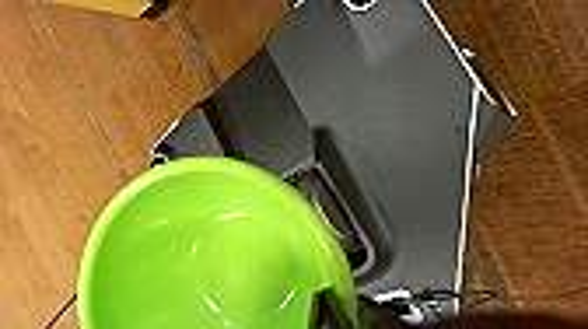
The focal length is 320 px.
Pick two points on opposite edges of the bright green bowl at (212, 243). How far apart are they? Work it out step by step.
Real size: about 11.0 cm
Edge pixels: (89, 243), (334, 243)
Size in the image = 334 - 89 = 245 px
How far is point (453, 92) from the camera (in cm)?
39.3
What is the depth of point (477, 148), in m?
0.398
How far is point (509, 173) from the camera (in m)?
0.644
